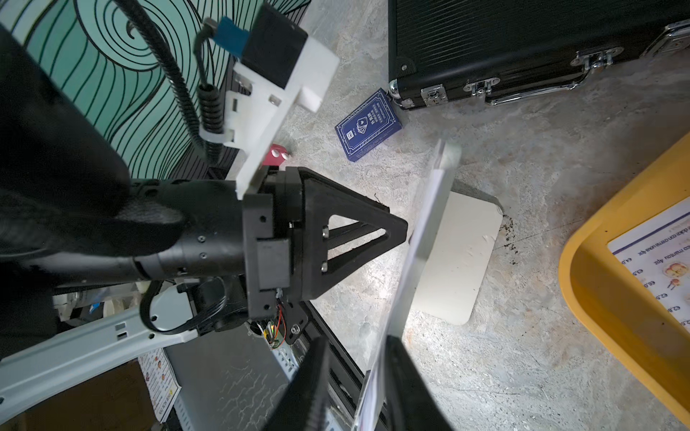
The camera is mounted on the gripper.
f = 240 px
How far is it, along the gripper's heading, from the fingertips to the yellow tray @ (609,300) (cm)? 11.4 cm
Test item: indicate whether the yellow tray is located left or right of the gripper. right
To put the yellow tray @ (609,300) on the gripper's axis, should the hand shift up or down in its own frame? down
